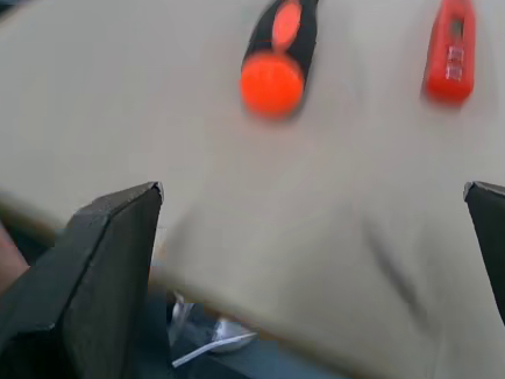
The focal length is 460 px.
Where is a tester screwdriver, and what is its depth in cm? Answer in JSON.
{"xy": [452, 46], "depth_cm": 19.1}
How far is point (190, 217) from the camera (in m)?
0.137
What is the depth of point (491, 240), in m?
0.094
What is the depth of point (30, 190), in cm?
13.7
